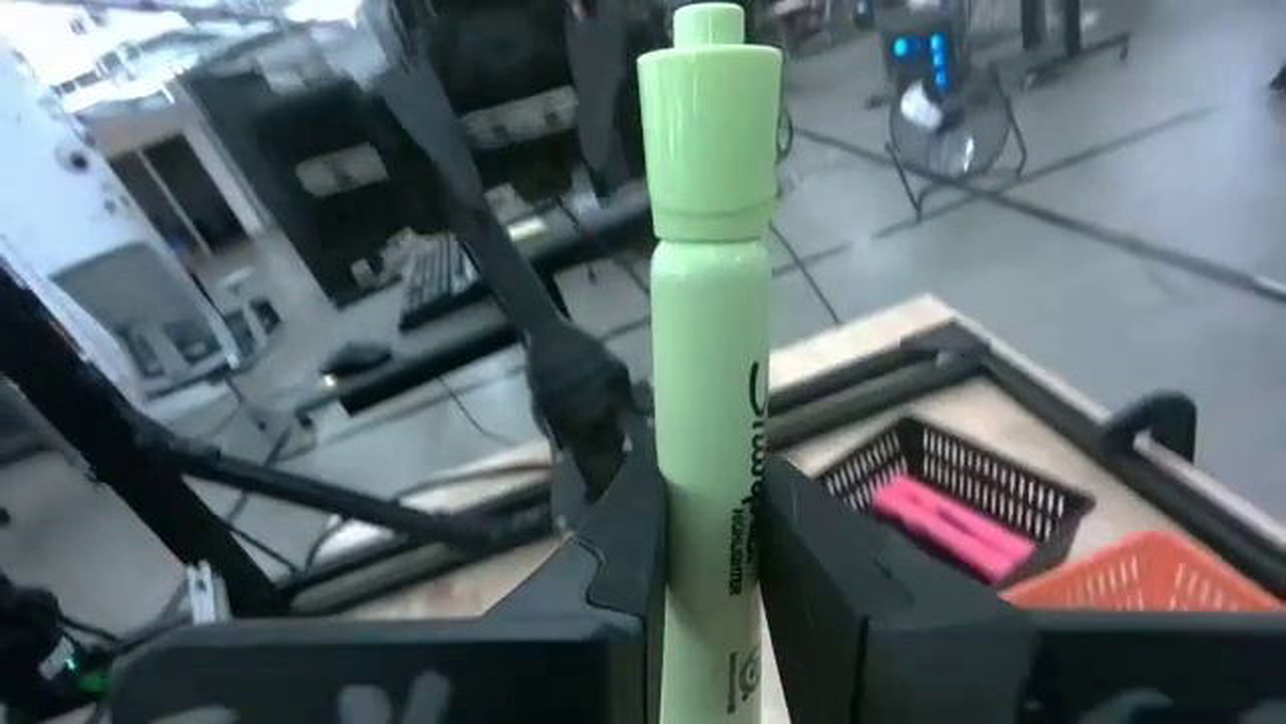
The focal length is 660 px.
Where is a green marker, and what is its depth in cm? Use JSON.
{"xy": [712, 79], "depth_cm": 7.5}
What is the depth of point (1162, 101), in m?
3.271
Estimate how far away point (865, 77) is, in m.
4.784
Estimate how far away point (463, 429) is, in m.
2.592
